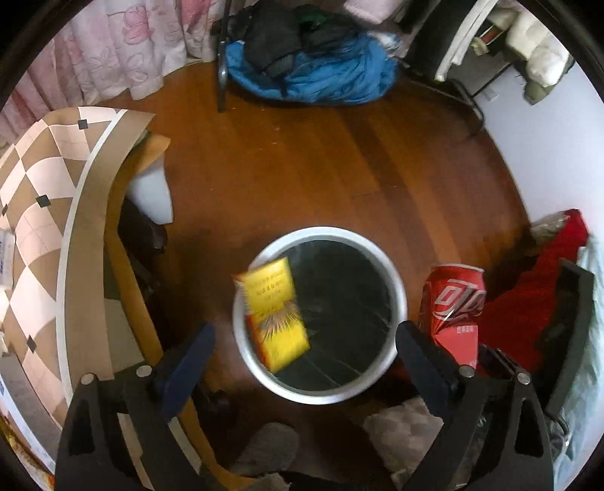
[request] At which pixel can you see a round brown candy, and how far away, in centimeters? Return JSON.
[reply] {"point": null, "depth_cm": null}
[request] Give me the depth of the wooden floor at column 321, row 159. Use centimeters. Round it. Return JSON.
[reply] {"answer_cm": 65}
